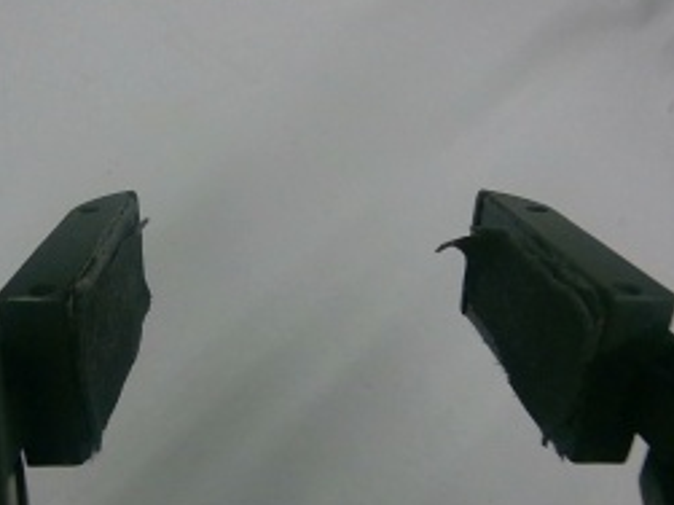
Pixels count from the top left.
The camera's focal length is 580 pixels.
Question: So how far away from us is the point at (361, 267) in this picture?
[A] 7.4 in
[B] 2.5 in
[C] 4.3 in
Answer: [A] 7.4 in

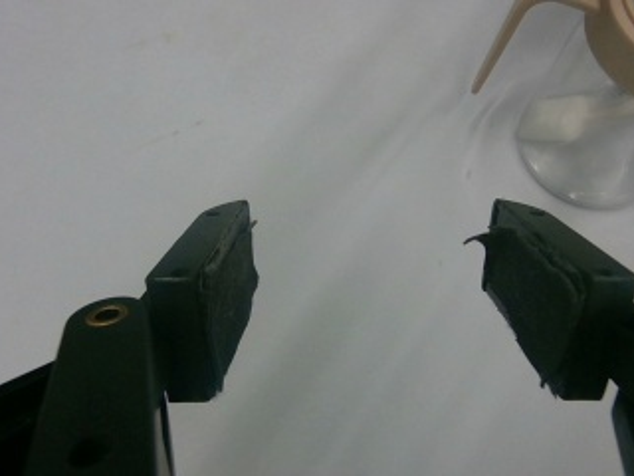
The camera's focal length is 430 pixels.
Question: So how far away from us is the point at (611, 165) in this picture?
[A] 15.2 in
[B] 8.9 in
Answer: [B] 8.9 in

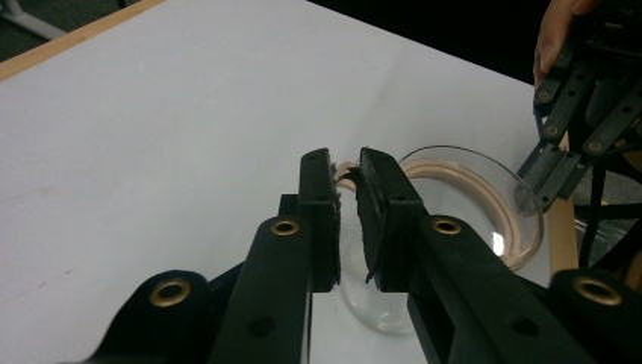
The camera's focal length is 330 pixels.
Question: So how far away from us is the point at (376, 43) in this picture?
[A] 18.1 in
[B] 8.8 in
Answer: [A] 18.1 in

